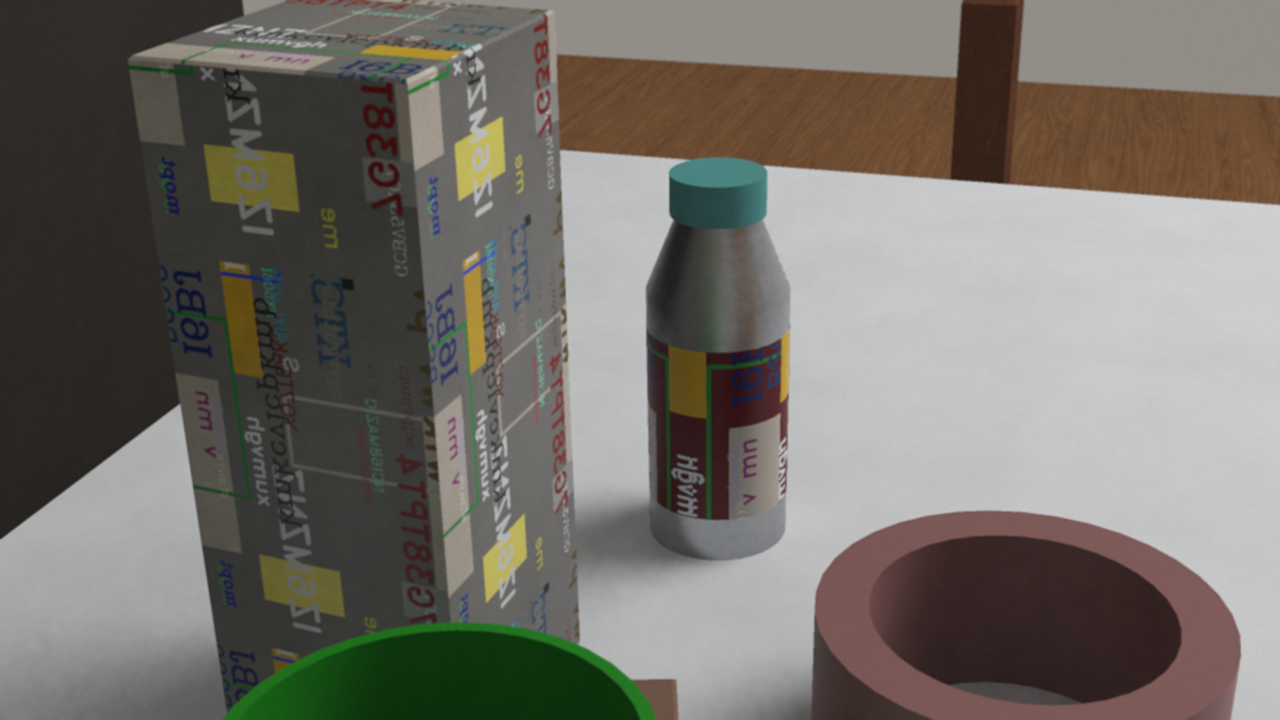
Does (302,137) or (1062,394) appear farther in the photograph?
(1062,394)

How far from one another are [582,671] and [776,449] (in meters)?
0.195

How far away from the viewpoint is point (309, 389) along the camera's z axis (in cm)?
36.7

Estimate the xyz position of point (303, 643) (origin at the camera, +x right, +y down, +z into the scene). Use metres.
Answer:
(-0.084, 0.071, 0.400)

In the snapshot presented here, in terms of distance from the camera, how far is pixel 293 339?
36.3 centimetres

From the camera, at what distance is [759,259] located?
0.485 metres

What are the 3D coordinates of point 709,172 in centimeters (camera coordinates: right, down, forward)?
(2.1, -5.7, 48.6)

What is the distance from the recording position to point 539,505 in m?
0.418

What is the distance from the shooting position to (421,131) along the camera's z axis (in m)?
0.333

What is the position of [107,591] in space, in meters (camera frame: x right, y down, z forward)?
(-0.168, 0.073, 0.506)

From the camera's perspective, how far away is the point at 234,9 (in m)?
0.967

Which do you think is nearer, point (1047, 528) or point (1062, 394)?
point (1047, 528)

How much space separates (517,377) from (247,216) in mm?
78

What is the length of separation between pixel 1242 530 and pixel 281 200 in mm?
341

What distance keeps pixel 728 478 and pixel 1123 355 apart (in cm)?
23.2

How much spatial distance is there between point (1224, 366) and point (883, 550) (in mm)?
280

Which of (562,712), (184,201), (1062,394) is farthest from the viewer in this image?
(1062,394)

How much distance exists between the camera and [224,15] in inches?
37.70

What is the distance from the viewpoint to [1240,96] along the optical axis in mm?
4403

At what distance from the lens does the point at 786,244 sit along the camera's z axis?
783 mm

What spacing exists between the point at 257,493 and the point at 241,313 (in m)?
0.047

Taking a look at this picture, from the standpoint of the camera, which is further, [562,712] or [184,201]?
[184,201]

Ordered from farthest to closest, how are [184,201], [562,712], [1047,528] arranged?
1. [1047,528]
2. [184,201]
3. [562,712]
